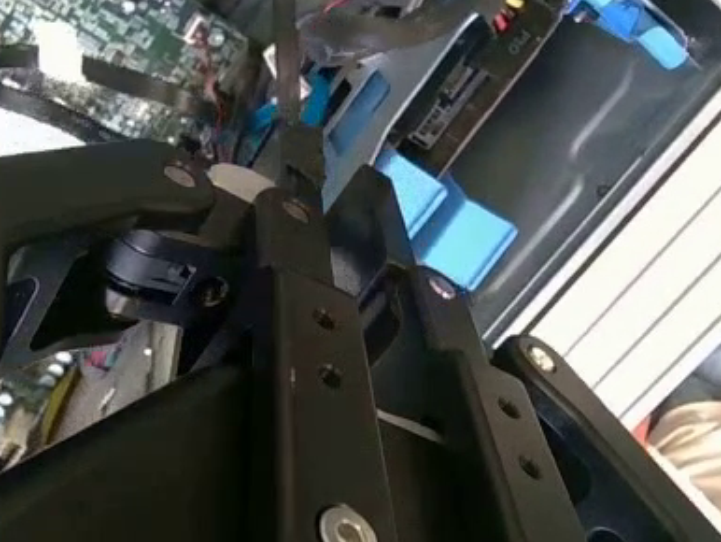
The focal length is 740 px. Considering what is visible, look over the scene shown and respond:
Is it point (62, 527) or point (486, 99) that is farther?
point (486, 99)

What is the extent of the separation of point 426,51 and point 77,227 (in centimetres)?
15.6

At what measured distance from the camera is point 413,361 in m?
0.110

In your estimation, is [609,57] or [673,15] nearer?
[673,15]

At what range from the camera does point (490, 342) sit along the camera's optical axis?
0.249m

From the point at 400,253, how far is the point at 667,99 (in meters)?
0.141

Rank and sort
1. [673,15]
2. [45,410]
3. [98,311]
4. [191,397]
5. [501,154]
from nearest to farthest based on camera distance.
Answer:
[191,397], [98,311], [673,15], [501,154], [45,410]

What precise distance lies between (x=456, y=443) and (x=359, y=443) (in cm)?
1.9

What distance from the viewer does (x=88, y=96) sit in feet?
0.691

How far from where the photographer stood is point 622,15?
22.5 cm

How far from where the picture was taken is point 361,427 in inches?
3.14

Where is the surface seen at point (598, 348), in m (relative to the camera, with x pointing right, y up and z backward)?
(0.154, -0.050, -0.501)

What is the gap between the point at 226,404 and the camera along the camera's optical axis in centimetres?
8.3

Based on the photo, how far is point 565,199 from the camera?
0.255 m

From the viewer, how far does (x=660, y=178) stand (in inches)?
8.95

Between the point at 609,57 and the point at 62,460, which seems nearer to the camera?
the point at 62,460

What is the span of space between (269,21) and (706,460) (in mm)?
648

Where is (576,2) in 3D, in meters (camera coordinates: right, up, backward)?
(0.062, 0.077, -0.211)

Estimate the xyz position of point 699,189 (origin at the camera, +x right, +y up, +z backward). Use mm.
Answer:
(200, 49, -451)

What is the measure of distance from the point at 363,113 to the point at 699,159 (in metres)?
0.277

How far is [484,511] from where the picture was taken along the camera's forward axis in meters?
0.081

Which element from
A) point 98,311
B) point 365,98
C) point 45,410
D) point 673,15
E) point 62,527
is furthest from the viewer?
point 45,410

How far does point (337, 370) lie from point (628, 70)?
21.2cm
